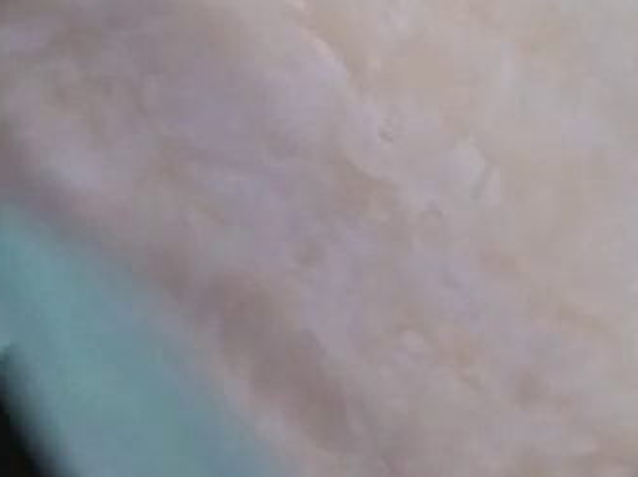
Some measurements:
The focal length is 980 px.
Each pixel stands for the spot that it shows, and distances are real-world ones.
distance the point at column 313, row 177 and the point at column 39, row 205
No need to be exact.

I'd say 8 cm.

what is distance of the point at column 543, row 466 to the camera
No need to be exact.

Maybe 29 cm.

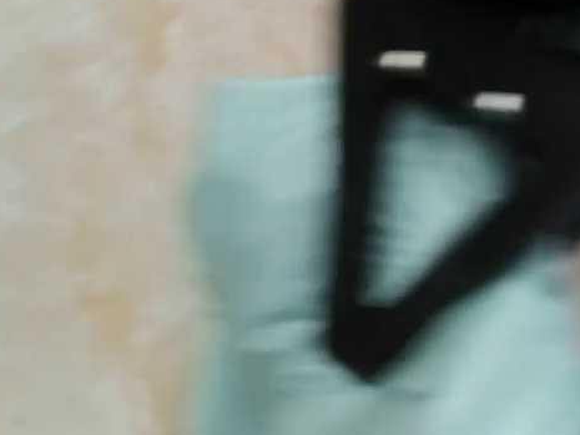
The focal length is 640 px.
distance the point at column 435, row 60 and the point at column 278, row 348
No need to be exact.

I'd say 7 cm.

what is distance of the point at column 206, row 347 to the camera
No need to be exact.

Maybe 16 cm.

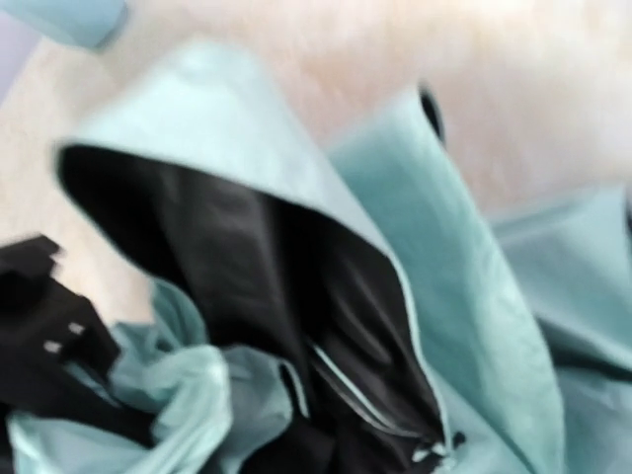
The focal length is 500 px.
distance the point at column 253, row 230 and the point at column 542, row 65
No need to be exact.

I'd say 12 cm.

what is distance of the point at column 542, row 65 to the camera
No need to be exact.

Maybe 17 cm.

